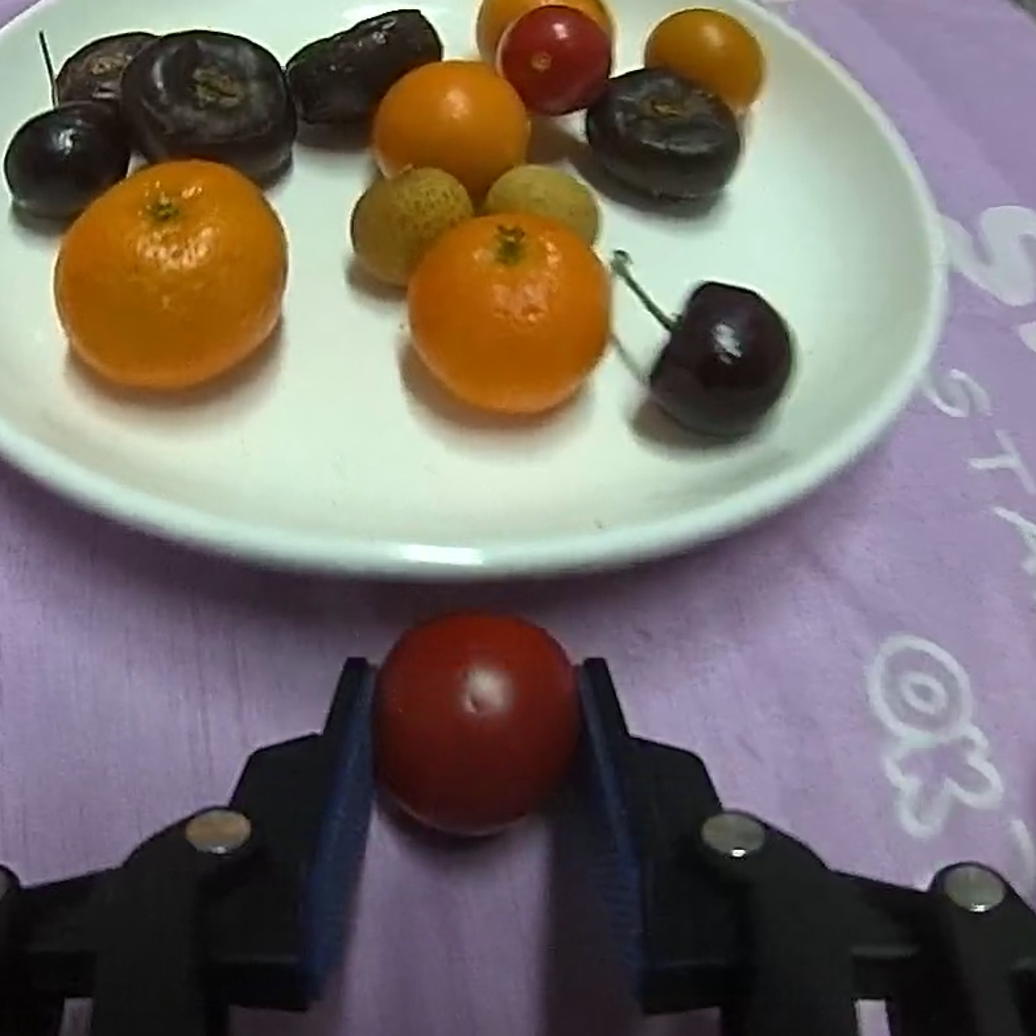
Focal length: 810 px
> the red tomato seen at (474, 693), width
2.8cm
> As seen in the photo, which lies farther from the camera: the red tomato seen at (474, 693) or the white plate seen at (313, 461)?
the white plate
